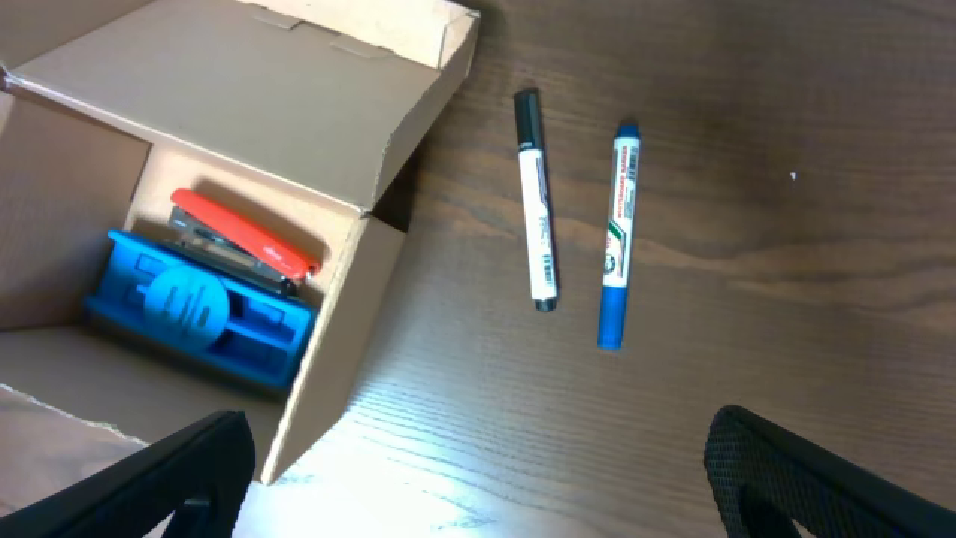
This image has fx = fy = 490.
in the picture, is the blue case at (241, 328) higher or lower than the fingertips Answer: higher
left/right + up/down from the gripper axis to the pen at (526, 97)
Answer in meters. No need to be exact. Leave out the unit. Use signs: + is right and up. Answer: [+0.03, +0.04]
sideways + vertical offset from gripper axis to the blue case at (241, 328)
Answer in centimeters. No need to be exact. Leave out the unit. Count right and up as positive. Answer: [-14, -9]
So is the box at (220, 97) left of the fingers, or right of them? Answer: left
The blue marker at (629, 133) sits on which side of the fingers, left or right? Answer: right
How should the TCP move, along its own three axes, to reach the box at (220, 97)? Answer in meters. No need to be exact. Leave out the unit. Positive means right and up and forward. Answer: [-0.13, +0.05, +0.19]
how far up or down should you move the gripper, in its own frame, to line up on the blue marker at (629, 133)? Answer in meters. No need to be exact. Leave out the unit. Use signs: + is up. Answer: +0.02
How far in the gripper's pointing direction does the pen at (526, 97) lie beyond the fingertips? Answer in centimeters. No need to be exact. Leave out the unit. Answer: 25
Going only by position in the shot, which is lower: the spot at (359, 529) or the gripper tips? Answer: the spot at (359, 529)
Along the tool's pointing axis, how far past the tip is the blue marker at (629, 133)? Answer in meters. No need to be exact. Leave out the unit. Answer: 0.24
